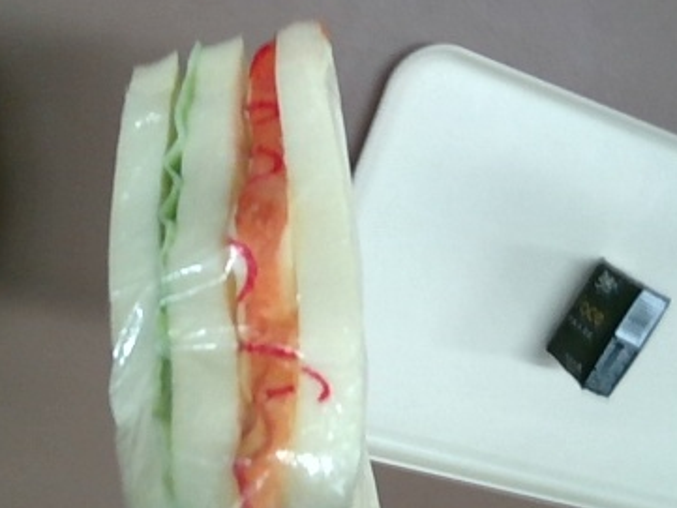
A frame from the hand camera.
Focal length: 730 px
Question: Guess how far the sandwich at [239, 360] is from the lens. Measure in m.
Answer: 0.119 m.

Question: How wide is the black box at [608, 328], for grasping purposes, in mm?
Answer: 53 mm.

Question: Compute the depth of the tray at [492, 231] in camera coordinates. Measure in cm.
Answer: 46.1 cm.

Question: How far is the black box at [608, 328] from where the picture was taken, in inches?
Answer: 17.5 in.

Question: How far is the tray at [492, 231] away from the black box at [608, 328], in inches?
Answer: 3.6 in.

